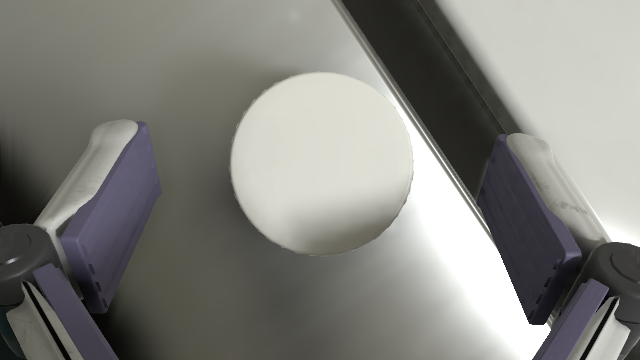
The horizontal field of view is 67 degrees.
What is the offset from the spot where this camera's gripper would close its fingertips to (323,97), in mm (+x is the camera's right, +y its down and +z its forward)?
(0, -18, -3)

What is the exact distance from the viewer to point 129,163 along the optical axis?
11.7 centimetres

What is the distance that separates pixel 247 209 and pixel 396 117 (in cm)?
4.8

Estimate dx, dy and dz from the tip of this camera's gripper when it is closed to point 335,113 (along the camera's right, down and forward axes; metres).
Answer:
(0.004, -0.014, -0.003)

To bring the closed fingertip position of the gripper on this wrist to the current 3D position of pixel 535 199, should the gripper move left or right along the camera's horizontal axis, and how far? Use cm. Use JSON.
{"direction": "right", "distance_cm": 4.8}

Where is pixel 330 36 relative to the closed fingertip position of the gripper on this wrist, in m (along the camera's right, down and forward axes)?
(0.004, -0.053, 0.056)

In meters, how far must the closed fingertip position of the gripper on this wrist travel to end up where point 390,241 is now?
0.07

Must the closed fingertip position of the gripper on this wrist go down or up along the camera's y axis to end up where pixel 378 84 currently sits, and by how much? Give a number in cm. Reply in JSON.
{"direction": "up", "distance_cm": 3.4}

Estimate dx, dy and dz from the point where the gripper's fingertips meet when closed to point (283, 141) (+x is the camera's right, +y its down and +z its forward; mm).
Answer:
(-10, -6, -4)

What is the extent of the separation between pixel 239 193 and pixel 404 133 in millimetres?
48

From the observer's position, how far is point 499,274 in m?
0.20

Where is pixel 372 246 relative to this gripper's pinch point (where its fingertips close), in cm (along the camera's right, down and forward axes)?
(2.0, 3.0, 5.8)

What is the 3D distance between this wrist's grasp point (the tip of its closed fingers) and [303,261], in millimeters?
68

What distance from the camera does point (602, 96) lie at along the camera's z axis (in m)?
0.20

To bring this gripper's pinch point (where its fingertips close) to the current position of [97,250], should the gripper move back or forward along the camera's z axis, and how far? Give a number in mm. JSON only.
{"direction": "back", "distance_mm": 34}

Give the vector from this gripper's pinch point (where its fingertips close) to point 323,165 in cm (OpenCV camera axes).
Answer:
(0.0, 0.0, -0.3)

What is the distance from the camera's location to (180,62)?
19.2cm

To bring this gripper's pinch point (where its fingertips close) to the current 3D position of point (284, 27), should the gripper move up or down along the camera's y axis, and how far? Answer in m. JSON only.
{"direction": "up", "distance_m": 0.056}

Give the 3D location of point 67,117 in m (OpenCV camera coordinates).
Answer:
(-0.099, -0.024, 0.191)

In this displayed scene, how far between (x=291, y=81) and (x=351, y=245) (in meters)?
0.05
